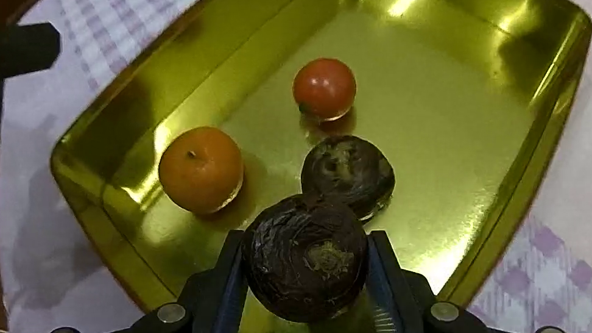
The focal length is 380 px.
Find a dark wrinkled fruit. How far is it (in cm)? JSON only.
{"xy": [303, 252], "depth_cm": 10.4}
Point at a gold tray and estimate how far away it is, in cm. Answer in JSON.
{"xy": [465, 56], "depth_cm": 19.6}
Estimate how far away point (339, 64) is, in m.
0.174
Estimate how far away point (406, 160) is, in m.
0.173
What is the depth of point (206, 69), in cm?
20.5
